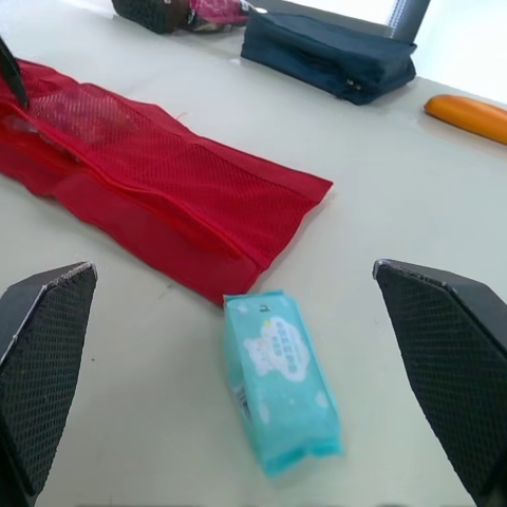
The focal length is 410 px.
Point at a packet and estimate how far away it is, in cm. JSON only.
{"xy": [282, 380], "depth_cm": 20.4}
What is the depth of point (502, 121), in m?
0.476
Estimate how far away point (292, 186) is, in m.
0.357
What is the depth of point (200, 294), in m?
0.264
